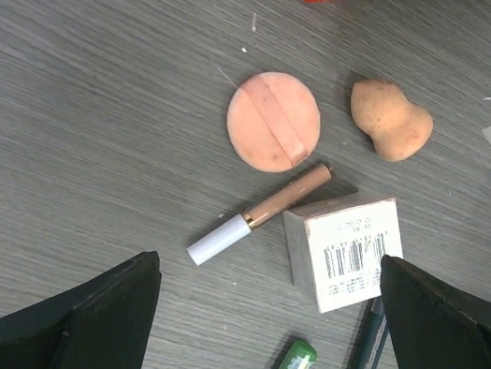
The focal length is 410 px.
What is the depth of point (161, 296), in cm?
25.2
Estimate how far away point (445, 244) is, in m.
0.303
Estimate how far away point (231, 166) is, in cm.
25.2
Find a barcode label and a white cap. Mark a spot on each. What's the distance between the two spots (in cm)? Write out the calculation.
Barcode label: pixel (353, 256), depth ≈ 23.0 cm
White cap: pixel (233, 229), depth ≈ 24.7 cm
Offset across the image ≈ 7.2 cm
Depth offset = 24.7 - 23.0 = 1.7 cm
Distance = √(offset across the image² + depth offset²) = √(7.2² + 1.7²) = 7.4 cm
